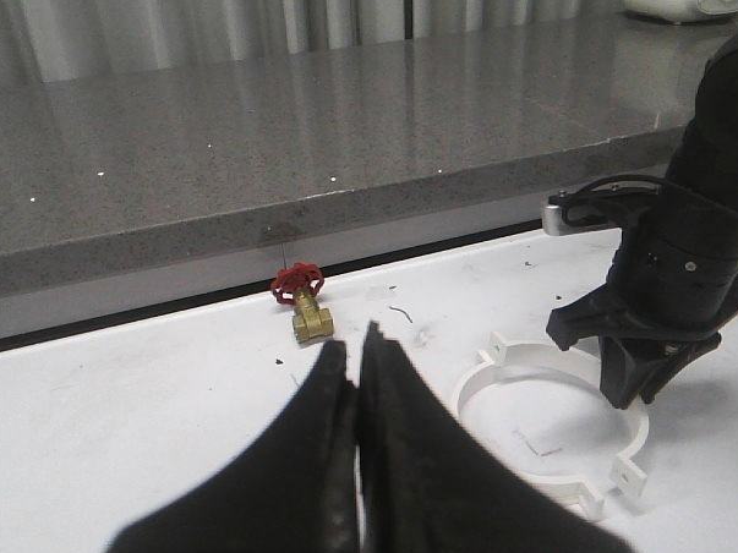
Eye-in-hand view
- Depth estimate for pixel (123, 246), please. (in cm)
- I'd say 54.6 centimetres.
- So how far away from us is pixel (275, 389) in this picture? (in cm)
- 49.6 centimetres or so.
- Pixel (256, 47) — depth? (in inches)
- I'd estimate 43.2 inches.
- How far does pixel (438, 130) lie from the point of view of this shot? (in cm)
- 72.1 centimetres, roughly.
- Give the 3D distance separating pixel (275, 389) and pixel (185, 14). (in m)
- I get 0.814 metres.
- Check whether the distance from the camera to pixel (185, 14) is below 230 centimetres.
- Yes
